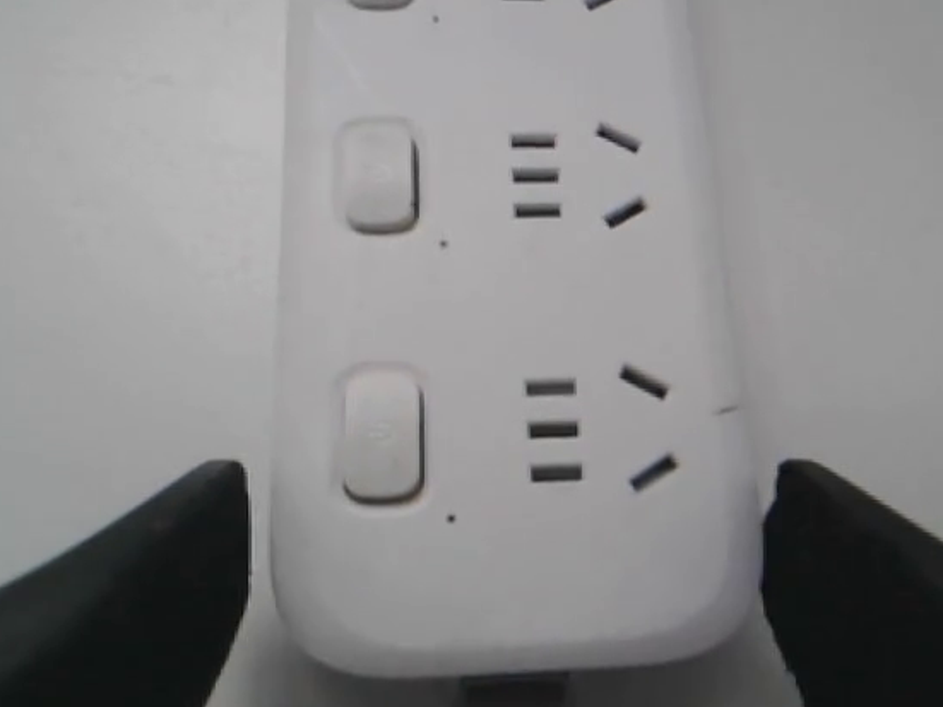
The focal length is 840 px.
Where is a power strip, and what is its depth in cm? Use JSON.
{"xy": [514, 488], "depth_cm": 12.3}
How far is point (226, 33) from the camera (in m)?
0.178
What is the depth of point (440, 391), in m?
0.127
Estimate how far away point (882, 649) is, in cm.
9.1
